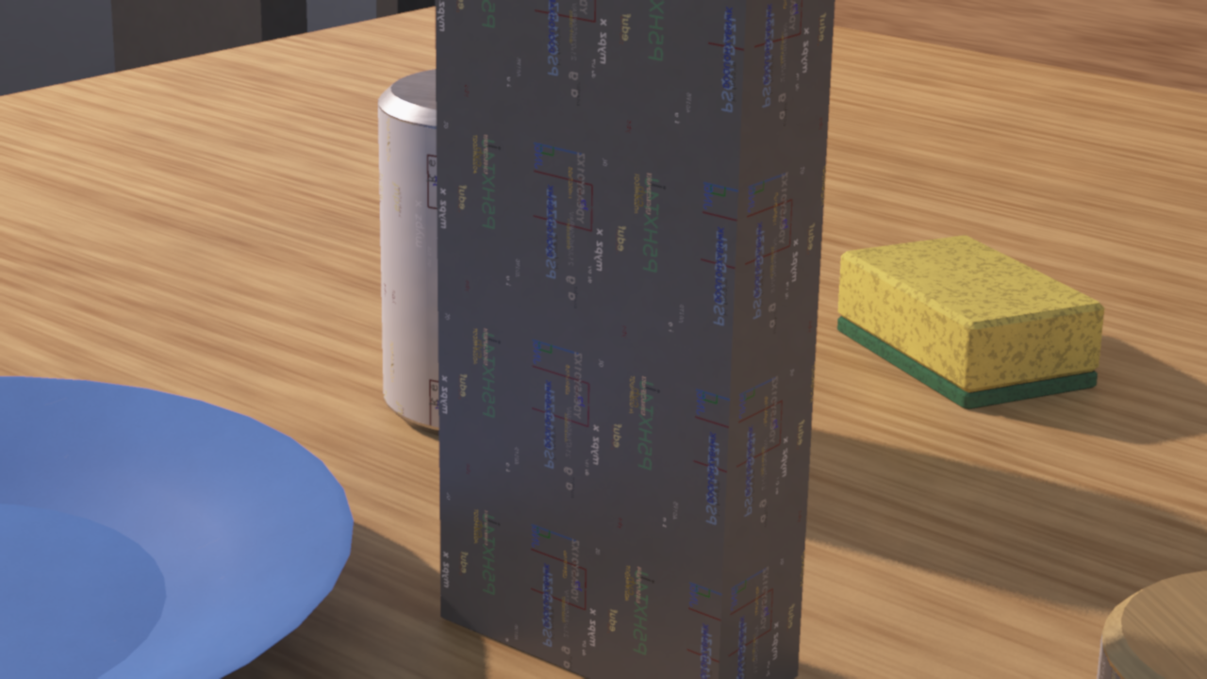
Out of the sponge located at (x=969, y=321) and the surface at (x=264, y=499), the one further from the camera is the sponge located at (x=969, y=321).
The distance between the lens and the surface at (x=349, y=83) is 1169 millimeters.
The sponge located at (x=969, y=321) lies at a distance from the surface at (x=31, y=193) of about 444 millimeters.
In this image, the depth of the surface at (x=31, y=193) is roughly 969 millimeters.
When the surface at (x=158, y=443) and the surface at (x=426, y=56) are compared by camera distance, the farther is the surface at (x=426, y=56).
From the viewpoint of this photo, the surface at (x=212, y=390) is 753 millimeters away.
